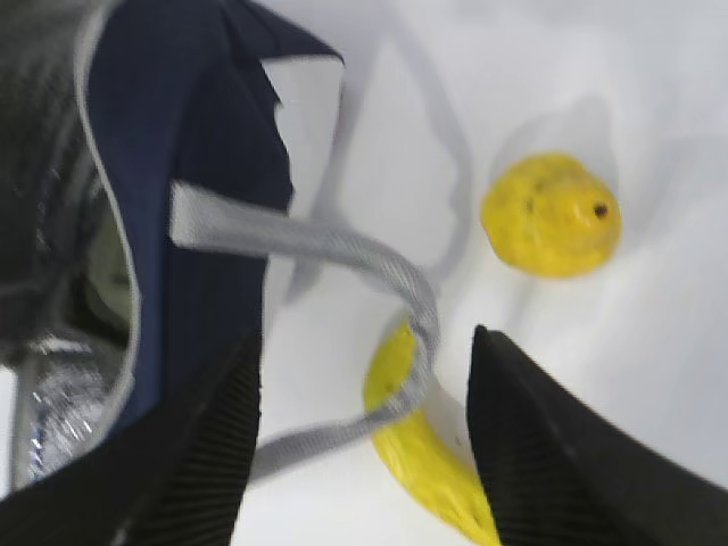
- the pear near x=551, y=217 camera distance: 27 centimeters
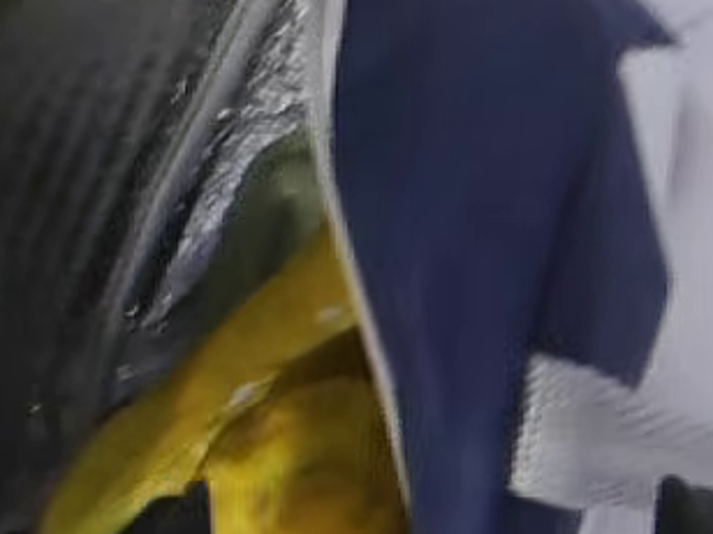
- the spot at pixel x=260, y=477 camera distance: 23 centimeters
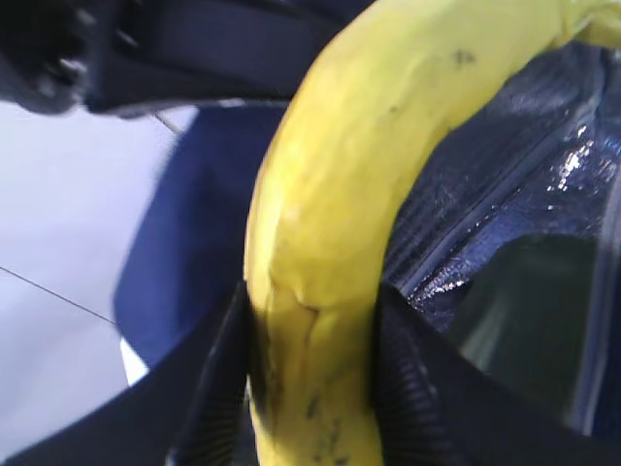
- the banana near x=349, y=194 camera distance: 9 centimeters
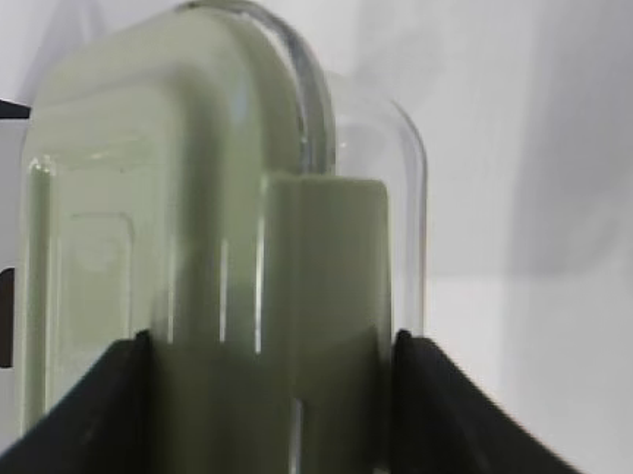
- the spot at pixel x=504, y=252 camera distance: 26 centimeters
